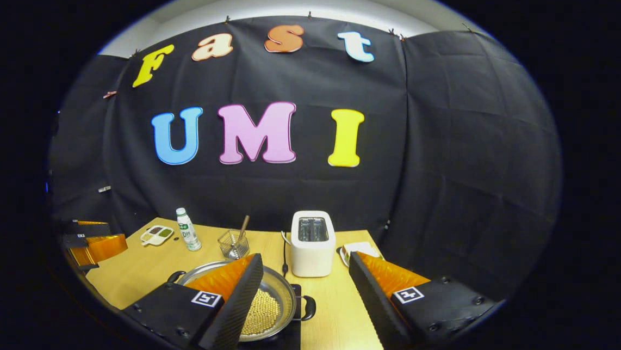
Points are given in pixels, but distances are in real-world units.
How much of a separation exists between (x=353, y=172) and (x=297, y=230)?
1.682 ft

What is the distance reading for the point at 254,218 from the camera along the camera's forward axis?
2.863 feet

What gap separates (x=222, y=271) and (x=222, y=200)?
841 mm

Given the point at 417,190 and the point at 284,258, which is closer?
the point at 284,258

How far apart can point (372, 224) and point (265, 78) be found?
108.8 centimetres

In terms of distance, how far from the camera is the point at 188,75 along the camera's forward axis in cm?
63.8

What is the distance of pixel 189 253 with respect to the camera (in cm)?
51.3

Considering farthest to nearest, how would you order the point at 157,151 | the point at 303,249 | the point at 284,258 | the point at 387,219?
the point at 387,219 → the point at 157,151 → the point at 284,258 → the point at 303,249

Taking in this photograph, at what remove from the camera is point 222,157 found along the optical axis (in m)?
0.778

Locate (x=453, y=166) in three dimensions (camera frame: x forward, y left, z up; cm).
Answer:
(63.4, -68.6, 5.1)

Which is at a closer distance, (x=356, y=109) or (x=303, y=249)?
(x=303, y=249)

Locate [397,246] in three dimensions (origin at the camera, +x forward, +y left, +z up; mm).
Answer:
(922, -549, -500)

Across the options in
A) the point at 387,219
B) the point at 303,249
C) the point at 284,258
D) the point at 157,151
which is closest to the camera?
the point at 303,249

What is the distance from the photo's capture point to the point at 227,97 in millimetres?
719

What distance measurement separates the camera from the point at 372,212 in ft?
3.158

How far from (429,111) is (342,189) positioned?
69.5 centimetres

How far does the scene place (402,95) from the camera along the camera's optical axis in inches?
33.04

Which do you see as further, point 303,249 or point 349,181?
point 349,181

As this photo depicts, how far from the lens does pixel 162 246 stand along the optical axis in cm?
50.0

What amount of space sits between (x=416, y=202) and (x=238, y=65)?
4.127 ft

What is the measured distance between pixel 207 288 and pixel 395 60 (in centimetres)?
129.1

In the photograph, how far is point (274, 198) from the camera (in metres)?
0.861

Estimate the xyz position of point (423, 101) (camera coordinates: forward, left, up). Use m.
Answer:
(0.760, -0.643, 0.470)
